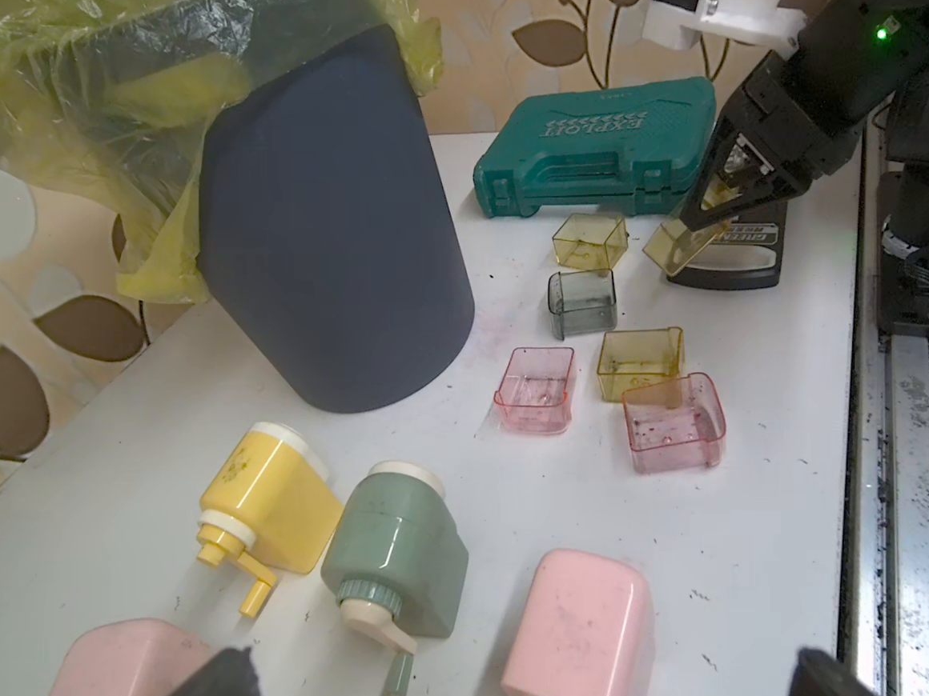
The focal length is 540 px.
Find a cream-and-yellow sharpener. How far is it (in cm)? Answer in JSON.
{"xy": [271, 510], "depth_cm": 33.0}
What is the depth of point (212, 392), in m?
0.530
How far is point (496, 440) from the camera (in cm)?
40.7
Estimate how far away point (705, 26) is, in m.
0.301
